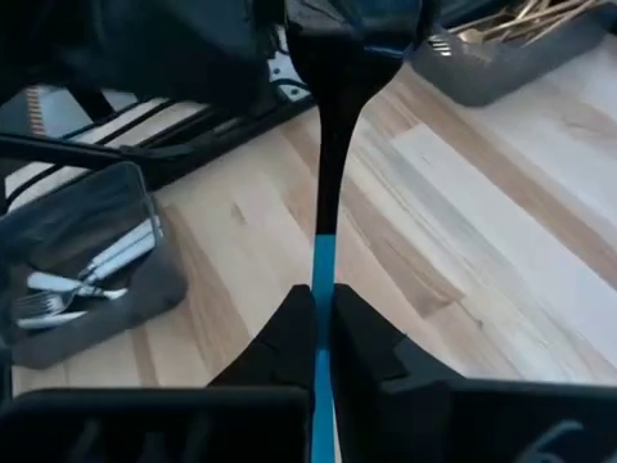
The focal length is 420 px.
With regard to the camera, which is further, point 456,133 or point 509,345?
point 456,133

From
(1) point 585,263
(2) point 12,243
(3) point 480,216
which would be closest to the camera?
(1) point 585,263

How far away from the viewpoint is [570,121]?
42.5 cm

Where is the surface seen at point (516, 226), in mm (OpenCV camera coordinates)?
(177, -4, 373)

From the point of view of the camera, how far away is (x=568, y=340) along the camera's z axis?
314 millimetres

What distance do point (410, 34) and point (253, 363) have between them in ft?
0.24

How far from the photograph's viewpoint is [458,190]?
1.329 ft

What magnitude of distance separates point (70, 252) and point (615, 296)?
0.51 m

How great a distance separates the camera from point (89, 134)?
0.55 metres

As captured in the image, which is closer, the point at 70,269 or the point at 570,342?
the point at 570,342

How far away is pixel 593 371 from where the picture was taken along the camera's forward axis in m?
0.30

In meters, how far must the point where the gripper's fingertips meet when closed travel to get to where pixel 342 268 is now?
0.28

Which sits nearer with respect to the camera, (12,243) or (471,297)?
(471,297)

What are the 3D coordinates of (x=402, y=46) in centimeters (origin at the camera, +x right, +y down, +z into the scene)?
(2.0, -3.9, 9.1)

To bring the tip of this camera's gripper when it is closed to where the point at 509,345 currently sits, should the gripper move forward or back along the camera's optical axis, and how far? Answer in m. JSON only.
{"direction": "forward", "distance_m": 0.211}

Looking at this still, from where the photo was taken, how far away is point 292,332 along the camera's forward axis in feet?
0.26

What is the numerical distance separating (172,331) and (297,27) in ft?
1.14

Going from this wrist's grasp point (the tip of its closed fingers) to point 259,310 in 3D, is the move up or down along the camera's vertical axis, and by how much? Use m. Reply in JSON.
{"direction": "down", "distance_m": 0.052}

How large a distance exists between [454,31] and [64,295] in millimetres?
503

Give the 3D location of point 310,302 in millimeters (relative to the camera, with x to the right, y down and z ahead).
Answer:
(0, 16, 93)

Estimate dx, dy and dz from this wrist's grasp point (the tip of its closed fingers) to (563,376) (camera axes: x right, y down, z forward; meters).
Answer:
(0.175, 0.082, 0.193)

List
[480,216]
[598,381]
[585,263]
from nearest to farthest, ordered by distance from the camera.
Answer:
[598,381], [585,263], [480,216]

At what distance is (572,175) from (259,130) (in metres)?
0.32

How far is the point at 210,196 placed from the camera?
46.8 centimetres

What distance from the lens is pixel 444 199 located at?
0.40 m

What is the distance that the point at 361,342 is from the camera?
7.4cm

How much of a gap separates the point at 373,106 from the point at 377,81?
422 mm
